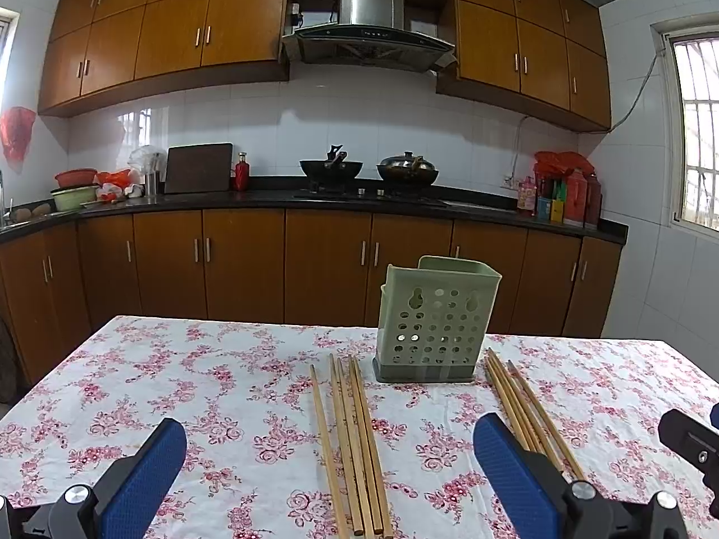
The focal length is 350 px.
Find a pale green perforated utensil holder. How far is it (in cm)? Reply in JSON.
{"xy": [436, 308], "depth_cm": 37.4}
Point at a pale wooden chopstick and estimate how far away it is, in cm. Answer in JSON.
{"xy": [317, 397], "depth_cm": 37.5}
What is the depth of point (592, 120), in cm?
138.7
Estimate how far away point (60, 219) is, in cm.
129.1
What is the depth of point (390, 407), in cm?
36.5
